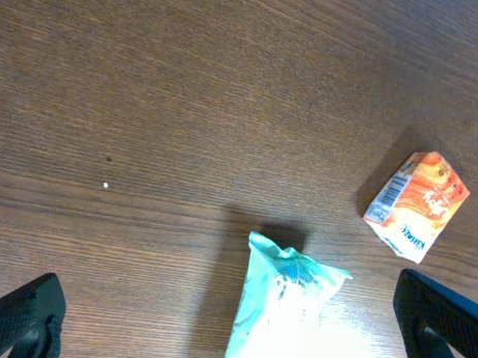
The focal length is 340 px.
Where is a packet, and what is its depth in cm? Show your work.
Pixel: (412, 209)
Opposite edges: (387, 243), (448, 163)
Span in the image = √((448 − 387)² + (243 − 163)²) = 101 px
Real span ≈ 8.0 cm
Distance = focal length × real span / span in the image = 340 × 8.0 / 101 = 26.9 cm
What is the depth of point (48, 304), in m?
0.088
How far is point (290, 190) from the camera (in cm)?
25.2
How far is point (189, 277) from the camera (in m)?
0.238
